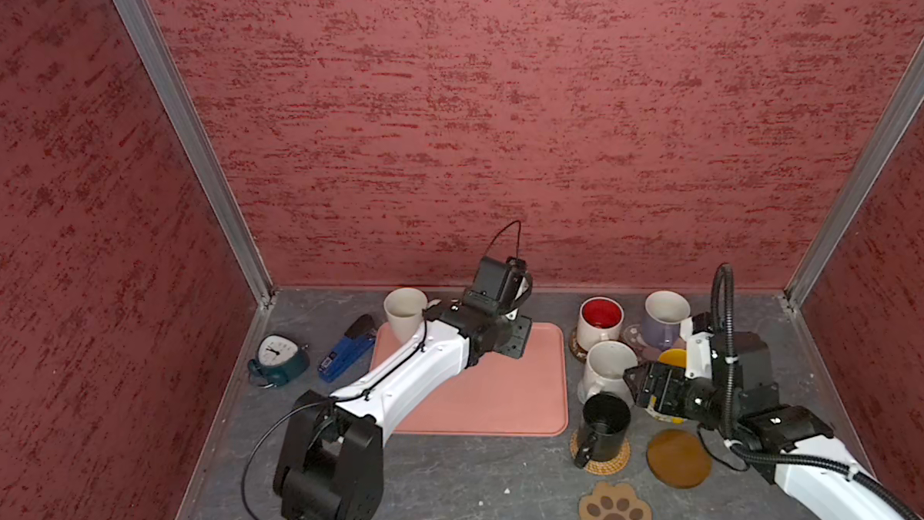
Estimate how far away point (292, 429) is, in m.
0.543
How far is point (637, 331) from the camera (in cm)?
115.6
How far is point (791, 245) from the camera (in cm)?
117.6
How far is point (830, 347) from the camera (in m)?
1.159
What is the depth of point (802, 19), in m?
0.832
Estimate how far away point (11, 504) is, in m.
0.638
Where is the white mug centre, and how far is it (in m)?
(607, 361), 1.033 m
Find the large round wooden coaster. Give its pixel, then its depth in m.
(678, 458), 0.978 m
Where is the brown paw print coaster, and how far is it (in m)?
(617, 518), 0.912 m
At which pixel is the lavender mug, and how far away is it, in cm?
(665, 310), 113.6 cm
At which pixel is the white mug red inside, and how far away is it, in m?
(600, 318), 1.087 m
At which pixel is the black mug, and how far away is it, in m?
(605, 418), 0.965 m
